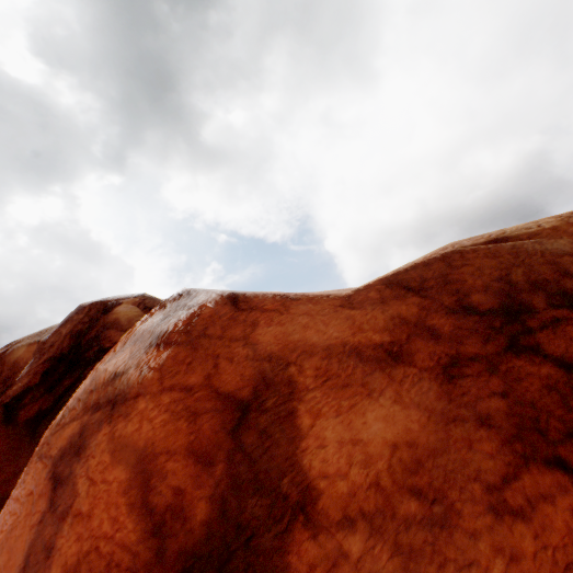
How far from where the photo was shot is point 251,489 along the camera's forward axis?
2153 mm

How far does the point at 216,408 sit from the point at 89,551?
115 centimetres

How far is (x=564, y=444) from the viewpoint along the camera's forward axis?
2479 millimetres

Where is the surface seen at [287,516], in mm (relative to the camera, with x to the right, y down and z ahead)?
(6, 1384, 2054)

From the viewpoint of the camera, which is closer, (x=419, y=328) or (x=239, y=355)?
(x=239, y=355)

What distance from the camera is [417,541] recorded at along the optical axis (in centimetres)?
207

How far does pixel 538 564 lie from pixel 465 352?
191cm

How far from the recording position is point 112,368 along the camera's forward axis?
3.64 m

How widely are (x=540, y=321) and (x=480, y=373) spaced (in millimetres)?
806

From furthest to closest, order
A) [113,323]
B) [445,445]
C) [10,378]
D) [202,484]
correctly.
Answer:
[10,378] → [113,323] → [445,445] → [202,484]

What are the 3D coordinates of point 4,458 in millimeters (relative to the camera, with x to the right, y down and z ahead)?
(-4620, 2844, 5671)

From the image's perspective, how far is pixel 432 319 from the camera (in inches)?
151

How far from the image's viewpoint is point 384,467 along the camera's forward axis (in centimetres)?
246

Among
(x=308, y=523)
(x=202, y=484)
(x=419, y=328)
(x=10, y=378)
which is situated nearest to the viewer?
(x=308, y=523)

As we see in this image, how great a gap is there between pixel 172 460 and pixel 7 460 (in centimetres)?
519

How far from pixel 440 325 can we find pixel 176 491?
299 centimetres

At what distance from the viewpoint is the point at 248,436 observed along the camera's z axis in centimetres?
243

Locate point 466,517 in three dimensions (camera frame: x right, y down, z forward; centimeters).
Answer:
(113, 146, 215)

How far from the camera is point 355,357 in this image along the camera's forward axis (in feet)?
10.9

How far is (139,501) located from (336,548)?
1276mm

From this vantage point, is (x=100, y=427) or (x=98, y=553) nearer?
(x=98, y=553)

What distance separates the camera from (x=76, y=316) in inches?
330

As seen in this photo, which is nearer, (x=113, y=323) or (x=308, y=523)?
(x=308, y=523)
